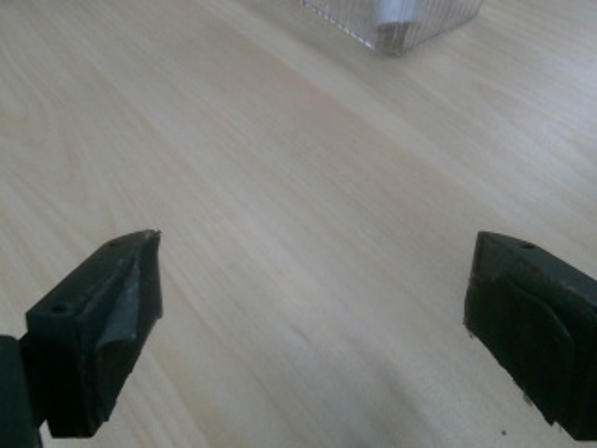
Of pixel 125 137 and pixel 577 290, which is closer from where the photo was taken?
pixel 577 290

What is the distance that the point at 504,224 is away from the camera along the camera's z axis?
0.171 meters

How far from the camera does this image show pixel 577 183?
185 mm

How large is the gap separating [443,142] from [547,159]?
47 millimetres

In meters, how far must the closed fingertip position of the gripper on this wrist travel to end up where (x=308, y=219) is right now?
0.056

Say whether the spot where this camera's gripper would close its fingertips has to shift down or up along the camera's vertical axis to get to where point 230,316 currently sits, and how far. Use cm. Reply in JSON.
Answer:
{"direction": "down", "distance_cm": 2.7}

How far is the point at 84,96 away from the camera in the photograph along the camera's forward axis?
8.08 inches

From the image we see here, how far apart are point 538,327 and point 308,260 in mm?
91

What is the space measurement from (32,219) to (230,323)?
0.318ft

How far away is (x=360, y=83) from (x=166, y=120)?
0.103 m

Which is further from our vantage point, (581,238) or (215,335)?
(581,238)

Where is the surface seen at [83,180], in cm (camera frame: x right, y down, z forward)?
(-9.6, -2.0, 17.5)

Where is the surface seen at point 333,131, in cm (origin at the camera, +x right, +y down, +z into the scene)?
(1.6, -4.4, 19.6)

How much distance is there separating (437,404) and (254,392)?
59 millimetres

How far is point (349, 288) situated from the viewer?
0.152m

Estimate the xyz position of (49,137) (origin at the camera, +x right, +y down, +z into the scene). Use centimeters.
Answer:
(-12.1, -4.2, 18.9)

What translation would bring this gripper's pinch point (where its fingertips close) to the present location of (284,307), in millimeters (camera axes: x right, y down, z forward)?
(-8, 24, 35)

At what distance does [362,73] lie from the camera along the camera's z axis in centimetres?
22.1

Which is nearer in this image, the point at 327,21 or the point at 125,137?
the point at 125,137

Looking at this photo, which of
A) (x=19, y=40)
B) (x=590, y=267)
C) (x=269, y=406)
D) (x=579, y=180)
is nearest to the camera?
(x=269, y=406)

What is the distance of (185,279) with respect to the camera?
0.497 feet

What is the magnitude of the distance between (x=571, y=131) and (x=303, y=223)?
14.2 centimetres

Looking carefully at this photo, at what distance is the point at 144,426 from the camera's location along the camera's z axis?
0.124 metres

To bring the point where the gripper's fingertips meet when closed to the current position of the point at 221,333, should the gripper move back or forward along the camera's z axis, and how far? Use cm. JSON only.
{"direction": "forward", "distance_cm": 2.8}

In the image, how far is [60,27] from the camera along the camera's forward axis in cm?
23.8

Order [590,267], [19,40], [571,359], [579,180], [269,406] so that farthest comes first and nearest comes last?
1. [19,40]
2. [579,180]
3. [590,267]
4. [269,406]
5. [571,359]

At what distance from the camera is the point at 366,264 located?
15.8 cm
